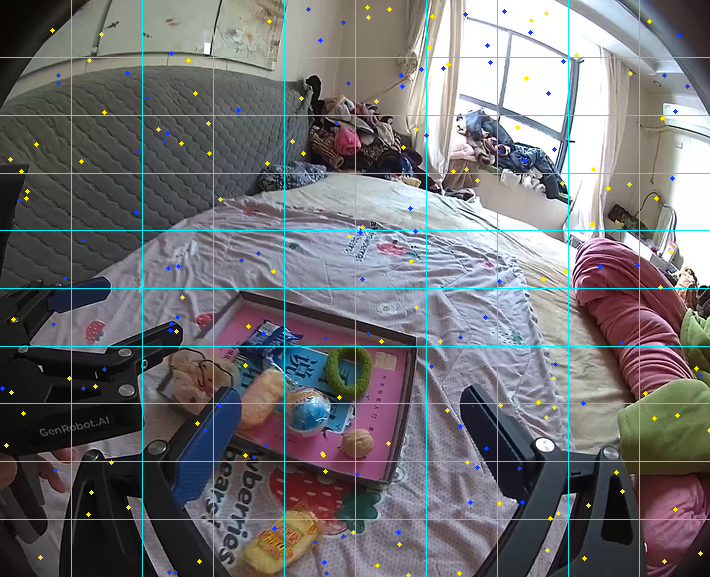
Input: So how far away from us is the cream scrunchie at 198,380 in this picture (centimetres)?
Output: approx. 29.2 cm
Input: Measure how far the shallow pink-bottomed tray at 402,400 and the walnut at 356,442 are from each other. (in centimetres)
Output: approx. 9.7 cm
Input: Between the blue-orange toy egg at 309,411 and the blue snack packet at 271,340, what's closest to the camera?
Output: the blue-orange toy egg
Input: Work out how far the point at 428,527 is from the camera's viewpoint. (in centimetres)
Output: approx. 21.3 cm
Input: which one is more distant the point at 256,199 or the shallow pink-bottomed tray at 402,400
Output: the point at 256,199
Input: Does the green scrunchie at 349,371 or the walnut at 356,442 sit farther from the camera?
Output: the green scrunchie
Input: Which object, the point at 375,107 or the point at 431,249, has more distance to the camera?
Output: the point at 375,107
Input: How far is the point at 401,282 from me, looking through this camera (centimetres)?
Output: approx. 54.9 cm
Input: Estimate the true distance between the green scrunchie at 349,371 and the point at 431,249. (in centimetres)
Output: approx. 47.7 cm
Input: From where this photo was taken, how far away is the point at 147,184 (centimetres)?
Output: approx. 57.8 cm
